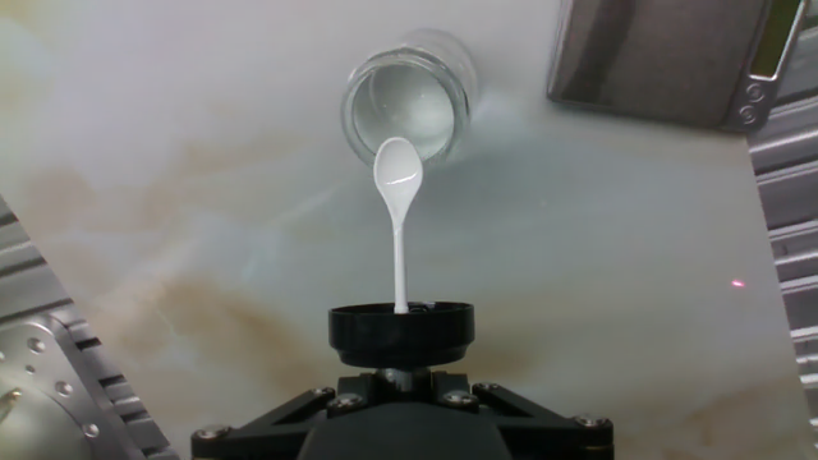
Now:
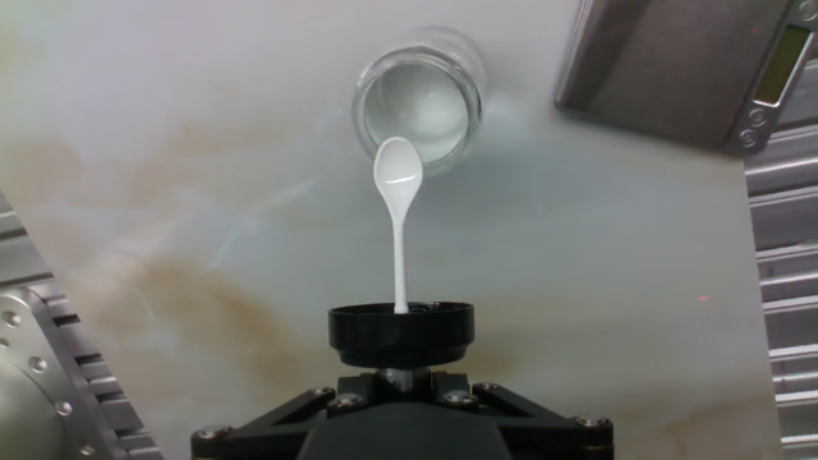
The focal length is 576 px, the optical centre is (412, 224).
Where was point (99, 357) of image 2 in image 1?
[121, 378]
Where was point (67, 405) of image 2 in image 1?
[94, 427]
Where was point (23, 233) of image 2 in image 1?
[42, 261]
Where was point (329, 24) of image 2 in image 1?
[318, 35]
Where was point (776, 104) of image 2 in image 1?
[773, 77]
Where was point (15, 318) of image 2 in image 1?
[40, 345]
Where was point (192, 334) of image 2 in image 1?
[210, 350]
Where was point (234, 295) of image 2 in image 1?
[247, 309]
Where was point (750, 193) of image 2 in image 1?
[757, 171]
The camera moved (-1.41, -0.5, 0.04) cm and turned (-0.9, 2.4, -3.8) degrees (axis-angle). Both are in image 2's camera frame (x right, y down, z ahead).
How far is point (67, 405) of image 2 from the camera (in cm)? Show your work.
Same point in image 1: (94, 427)
Lens distortion: small
Without the rotation = (94, 427) rotated by (0.9, -2.4, 3.8) degrees = (51, 399)
Disparity in x = 51 - 67 = -16 px
Pixels from centre = 51 - 412 = -361 px
Depth = (focal length * move right - pixels from centre * move ahead) / disparity = (576 * (-1.41) - (-361) * 0.04) / (-16) = (-812.16 - (-14.44)) / (-16) = -797.72 / (-16) = 49.9 cm
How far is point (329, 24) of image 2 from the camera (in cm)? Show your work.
Same point in image 1: (318, 35)
Lens distortion: small
Without the rotation = (318, 35) rotated by (0.9, -2.4, 3.8) degrees = (306, 17)
Disparity in x = 306 - 329 = -23 px
Pixels from centre = 306 - 412 = -106 px
Depth = (focal length * move right - pixels from centre * move ahead) / disparity = (576 * (-1.41) - (-106) * 0.04) / (-23) = (-812.16 - (-4.24)) / (-23) = -807.92 / (-23) = 35.1 cm
